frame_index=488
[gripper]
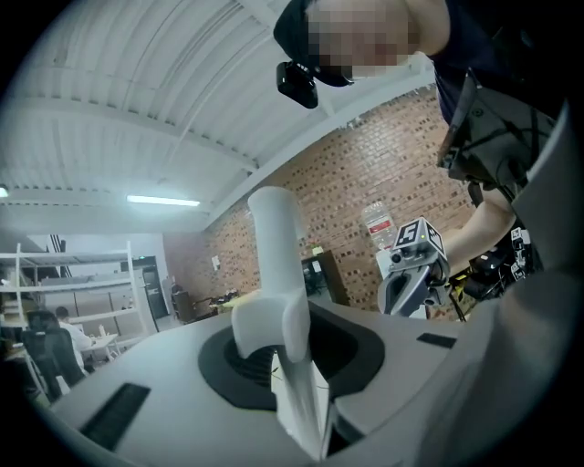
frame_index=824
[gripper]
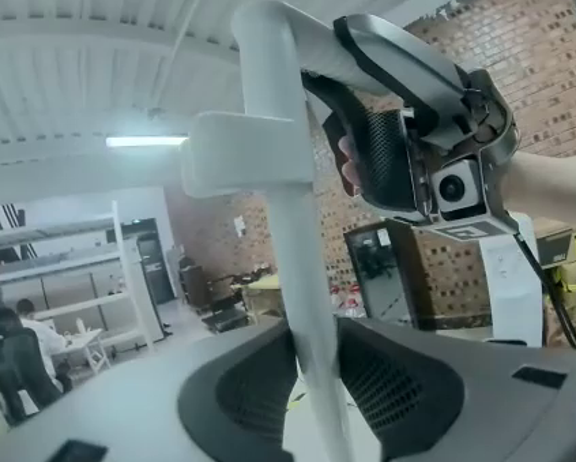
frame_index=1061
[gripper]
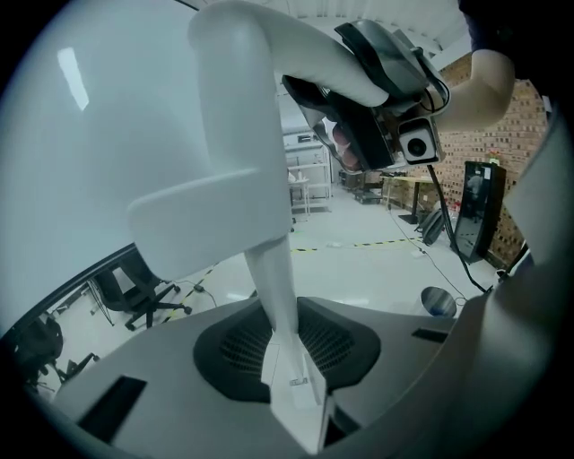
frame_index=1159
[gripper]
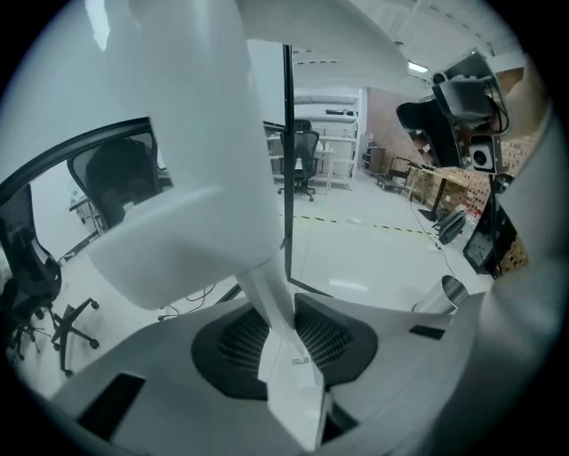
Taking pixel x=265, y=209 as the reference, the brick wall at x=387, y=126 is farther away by 11.3 ft.
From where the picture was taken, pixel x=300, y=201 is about 6.7 ft away.
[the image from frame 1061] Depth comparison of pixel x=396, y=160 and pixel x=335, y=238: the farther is pixel x=335, y=238.
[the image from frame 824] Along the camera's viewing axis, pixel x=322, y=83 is 0.4 ft out.
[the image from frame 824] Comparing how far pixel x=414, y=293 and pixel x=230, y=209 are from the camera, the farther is pixel x=230, y=209.
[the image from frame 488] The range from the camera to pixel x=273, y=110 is 4.9 ft.
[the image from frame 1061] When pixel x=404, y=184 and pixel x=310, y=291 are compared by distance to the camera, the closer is pixel x=310, y=291.
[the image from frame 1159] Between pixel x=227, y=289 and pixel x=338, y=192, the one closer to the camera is pixel x=227, y=289.
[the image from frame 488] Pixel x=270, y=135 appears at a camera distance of 6.3 ft.
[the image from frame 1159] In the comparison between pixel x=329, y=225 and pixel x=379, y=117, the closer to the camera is pixel x=329, y=225.
